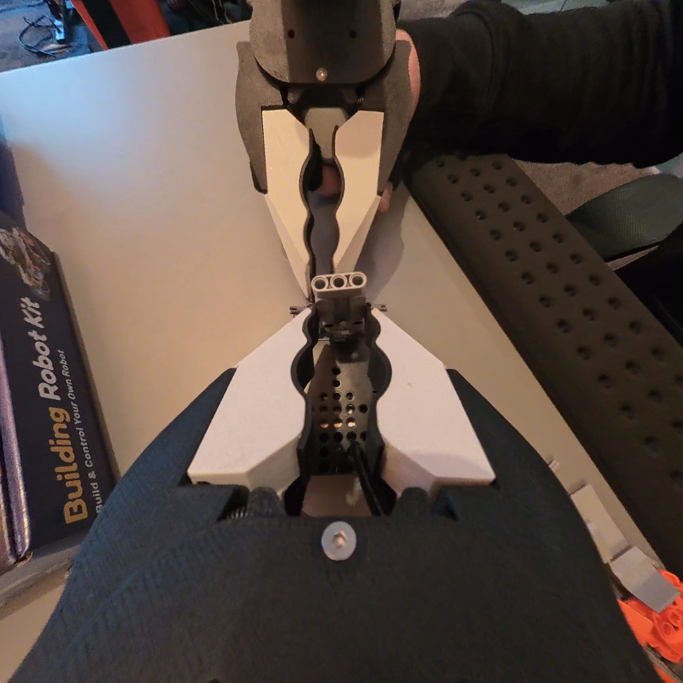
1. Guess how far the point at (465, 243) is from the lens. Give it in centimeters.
23.2 cm from the camera.
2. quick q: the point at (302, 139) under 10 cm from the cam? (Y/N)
N
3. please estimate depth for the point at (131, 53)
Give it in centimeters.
Depth: 32.6 cm.
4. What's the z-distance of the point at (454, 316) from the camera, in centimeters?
Maybe 22.7 cm.
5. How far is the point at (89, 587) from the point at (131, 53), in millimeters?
They're about 502 mm apart.
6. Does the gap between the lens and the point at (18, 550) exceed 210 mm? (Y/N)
N
